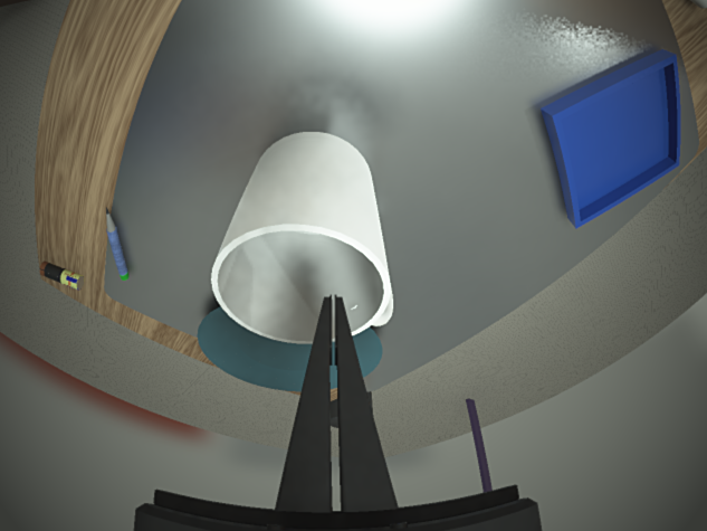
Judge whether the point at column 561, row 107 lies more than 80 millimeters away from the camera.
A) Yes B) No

A

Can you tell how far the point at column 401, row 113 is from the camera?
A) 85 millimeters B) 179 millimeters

B

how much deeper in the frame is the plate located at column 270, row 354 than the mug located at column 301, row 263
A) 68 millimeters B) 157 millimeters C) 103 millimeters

B

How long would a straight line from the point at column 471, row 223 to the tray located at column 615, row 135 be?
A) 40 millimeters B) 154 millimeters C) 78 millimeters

B

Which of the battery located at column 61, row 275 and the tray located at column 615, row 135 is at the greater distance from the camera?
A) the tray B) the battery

B

